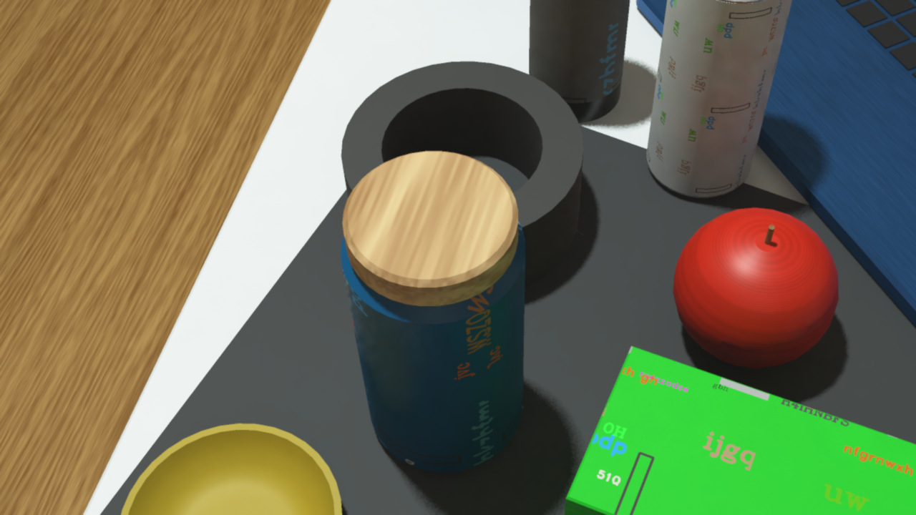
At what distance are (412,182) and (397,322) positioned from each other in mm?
51

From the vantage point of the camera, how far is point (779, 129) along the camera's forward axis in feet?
1.99

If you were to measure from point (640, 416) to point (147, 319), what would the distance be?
1111mm

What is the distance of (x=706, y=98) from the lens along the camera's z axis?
1.758ft

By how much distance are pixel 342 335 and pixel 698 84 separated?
0.20m

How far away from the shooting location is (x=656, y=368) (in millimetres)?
441

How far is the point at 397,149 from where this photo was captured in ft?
1.93

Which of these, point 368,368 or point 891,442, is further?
point 368,368

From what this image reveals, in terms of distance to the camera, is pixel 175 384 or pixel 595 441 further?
pixel 175 384

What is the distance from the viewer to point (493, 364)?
0.45m

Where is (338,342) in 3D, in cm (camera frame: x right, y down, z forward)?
(-5.6, 3.9, 55.0)

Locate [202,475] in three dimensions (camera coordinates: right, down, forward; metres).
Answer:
(-0.108, 0.092, 0.503)

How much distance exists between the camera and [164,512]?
493mm

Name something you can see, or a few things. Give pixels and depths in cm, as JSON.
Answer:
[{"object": "jar", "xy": [437, 307], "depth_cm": 41.1}]

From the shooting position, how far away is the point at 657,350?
1.776ft

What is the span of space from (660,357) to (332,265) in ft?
0.64

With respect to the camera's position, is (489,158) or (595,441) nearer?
(595,441)

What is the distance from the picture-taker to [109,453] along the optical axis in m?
1.34
